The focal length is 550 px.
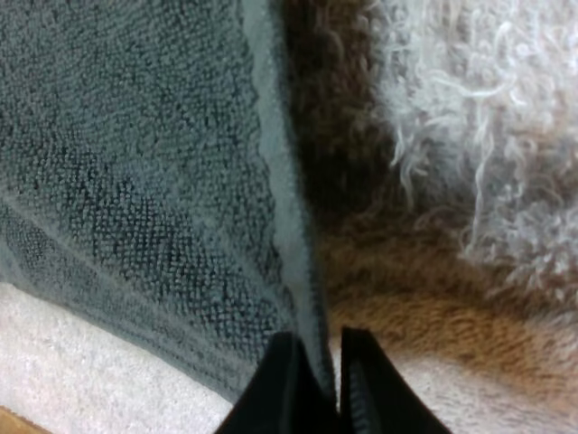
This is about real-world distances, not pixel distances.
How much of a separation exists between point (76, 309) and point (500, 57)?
7.20 inches

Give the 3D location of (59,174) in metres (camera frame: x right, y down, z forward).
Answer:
(-0.074, -0.016, 0.174)

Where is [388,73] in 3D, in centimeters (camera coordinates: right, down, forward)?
(1.9, -3.1, 11.1)

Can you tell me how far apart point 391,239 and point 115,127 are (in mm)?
81

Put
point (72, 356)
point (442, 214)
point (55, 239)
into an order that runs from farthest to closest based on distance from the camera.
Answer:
point (72, 356) > point (55, 239) > point (442, 214)

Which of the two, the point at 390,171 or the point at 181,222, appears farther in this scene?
the point at 181,222

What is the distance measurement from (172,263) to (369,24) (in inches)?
3.35

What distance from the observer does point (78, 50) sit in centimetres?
14.6

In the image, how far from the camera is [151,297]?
0.17m

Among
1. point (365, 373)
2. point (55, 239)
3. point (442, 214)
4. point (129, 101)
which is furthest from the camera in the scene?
point (55, 239)

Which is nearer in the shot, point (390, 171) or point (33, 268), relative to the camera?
point (390, 171)

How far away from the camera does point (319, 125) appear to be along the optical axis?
125mm

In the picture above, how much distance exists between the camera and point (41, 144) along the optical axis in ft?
0.57

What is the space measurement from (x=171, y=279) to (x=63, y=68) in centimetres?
6.6

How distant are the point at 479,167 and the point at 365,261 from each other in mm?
38

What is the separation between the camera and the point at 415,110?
110 mm

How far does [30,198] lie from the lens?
18.3cm

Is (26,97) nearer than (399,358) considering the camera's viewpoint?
No

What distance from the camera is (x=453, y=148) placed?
4.25 inches

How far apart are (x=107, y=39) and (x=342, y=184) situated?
2.75 inches

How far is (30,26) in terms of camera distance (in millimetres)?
152

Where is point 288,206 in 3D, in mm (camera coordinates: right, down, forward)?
(-2, -4, 123)

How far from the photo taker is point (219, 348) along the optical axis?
161 millimetres
